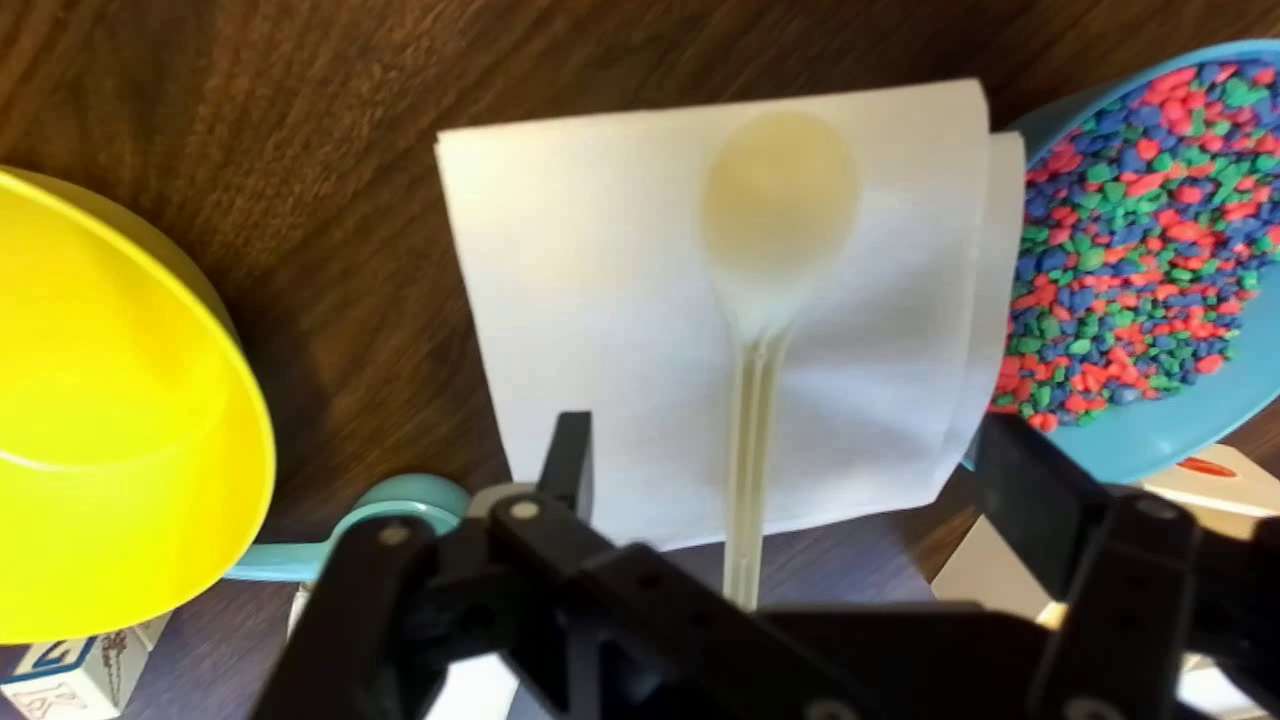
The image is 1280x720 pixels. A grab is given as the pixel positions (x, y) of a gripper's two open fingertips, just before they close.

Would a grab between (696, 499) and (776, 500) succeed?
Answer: Yes

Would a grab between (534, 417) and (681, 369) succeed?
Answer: No

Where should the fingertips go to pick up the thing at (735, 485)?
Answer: [[693, 463], [798, 447]]

